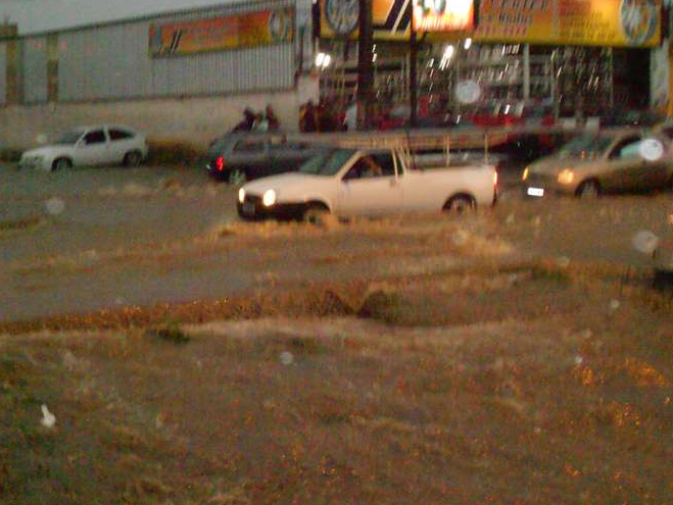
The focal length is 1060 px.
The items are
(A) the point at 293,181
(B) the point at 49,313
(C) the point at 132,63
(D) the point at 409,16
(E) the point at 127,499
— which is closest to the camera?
(E) the point at 127,499

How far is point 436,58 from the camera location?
4542cm

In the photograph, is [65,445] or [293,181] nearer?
[65,445]

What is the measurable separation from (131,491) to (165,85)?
37786 mm

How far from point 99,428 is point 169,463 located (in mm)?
754

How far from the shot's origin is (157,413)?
7260 mm

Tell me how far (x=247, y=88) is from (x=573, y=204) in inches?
808

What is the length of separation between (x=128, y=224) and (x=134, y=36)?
2651 cm

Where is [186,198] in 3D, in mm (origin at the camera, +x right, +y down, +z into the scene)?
(-3459, -1247, 24292)

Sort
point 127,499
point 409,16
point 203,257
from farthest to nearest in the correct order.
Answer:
point 409,16 → point 203,257 → point 127,499

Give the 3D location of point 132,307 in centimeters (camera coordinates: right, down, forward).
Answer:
(-206, 56, 1062)

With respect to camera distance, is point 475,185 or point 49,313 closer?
point 49,313

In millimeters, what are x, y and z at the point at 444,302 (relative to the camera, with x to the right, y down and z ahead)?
(1153, 533, 11251)

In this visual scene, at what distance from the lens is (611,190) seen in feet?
70.4

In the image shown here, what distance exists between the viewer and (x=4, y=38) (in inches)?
2163

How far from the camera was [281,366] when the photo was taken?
8.71 m

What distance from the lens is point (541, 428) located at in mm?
7209

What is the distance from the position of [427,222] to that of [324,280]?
527 centimetres

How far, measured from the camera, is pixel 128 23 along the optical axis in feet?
144

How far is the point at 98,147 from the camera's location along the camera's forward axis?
35800mm

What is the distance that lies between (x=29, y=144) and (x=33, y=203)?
91.7 ft

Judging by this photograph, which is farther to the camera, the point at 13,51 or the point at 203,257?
the point at 13,51

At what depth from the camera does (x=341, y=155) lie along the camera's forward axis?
1749cm
